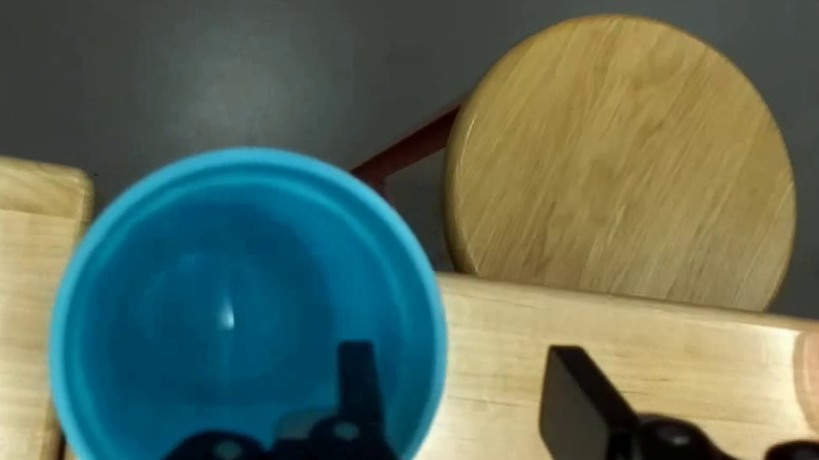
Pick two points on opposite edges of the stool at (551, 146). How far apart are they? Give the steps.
True span ≈ 37.6 cm
Endpoints: (417, 131), (792, 175)
Span in the image = sqrt((792 - 417)^2 + (175 - 131)^2) = 378 px
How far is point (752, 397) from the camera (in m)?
0.329
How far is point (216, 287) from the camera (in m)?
0.228
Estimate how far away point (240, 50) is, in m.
1.341
